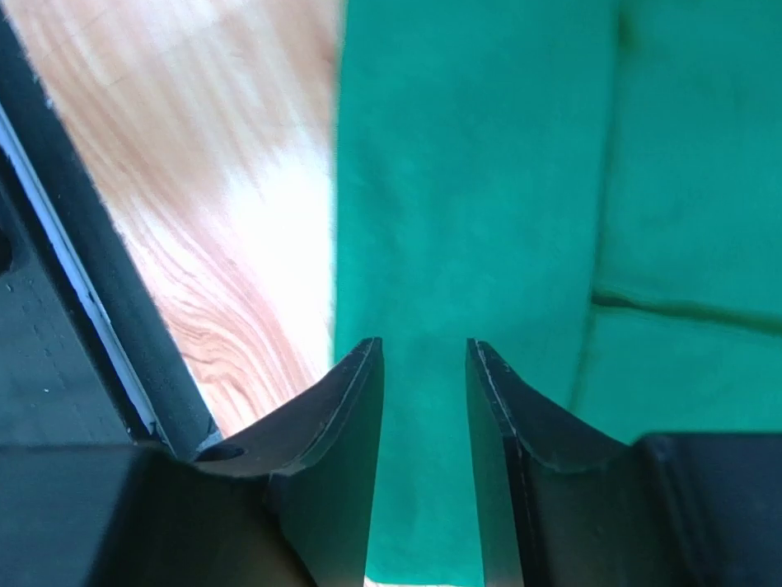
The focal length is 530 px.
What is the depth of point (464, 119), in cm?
19.0
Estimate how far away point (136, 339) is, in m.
0.240
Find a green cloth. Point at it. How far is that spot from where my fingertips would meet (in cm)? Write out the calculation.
Where the fingertips would meet: pixel (423, 351), depth ≈ 14.9 cm
Green cloth: pixel (478, 72), depth ≈ 18.8 cm
Ahead = object depth - fingertip depth = 18.8 - 14.9 = 3.9 cm
Right of the fingertips ≈ 1.9 cm
Down from the fingertips ≈ -9.4 cm
Total distance = √(ahead² + right² + down²) = √(3.9² + 1.9² + (-9.4)²) = 10.4 cm
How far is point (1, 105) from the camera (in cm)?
22.6
